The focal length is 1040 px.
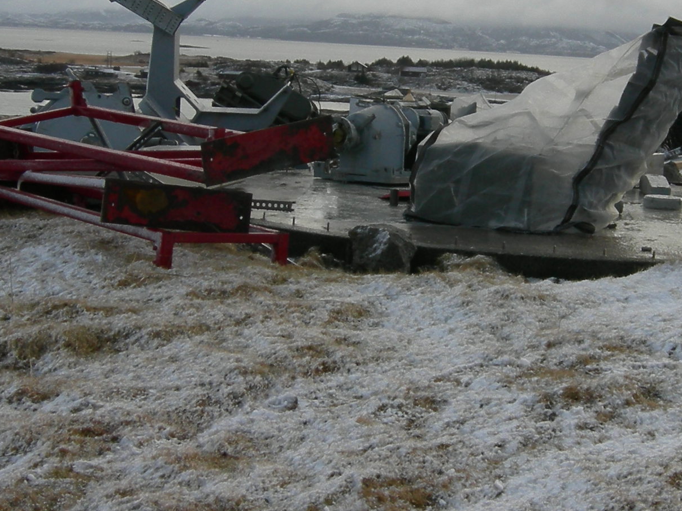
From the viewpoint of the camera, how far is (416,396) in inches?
182

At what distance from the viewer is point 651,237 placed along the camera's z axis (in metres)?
8.98

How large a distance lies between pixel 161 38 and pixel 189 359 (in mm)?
10473

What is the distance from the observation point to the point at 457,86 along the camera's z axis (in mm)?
45511

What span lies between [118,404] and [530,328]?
211cm

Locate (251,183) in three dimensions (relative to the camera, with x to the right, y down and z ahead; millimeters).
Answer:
(-977, -807, 11614)

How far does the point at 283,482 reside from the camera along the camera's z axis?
3.85 m

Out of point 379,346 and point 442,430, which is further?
point 379,346

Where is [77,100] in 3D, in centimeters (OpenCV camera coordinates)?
(-240, -143, 965)

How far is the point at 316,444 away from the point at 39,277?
322cm

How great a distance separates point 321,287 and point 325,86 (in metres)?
39.8

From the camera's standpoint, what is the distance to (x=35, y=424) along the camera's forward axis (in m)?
4.34

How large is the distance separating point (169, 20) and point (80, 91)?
5.41 m

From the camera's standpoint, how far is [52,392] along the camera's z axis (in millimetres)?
4770

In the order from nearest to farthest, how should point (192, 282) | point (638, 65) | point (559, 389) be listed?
point (559, 389)
point (192, 282)
point (638, 65)

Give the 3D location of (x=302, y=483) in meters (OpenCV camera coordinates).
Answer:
(-0.13, 0.81, 3.85)

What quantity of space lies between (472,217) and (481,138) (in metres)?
0.76

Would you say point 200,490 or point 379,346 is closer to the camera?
point 200,490

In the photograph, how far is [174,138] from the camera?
12.2 m

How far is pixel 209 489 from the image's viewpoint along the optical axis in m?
3.79

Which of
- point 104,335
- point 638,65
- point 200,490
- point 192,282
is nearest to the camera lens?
point 200,490

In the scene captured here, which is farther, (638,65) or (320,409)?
(638,65)

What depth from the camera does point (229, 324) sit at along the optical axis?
560cm
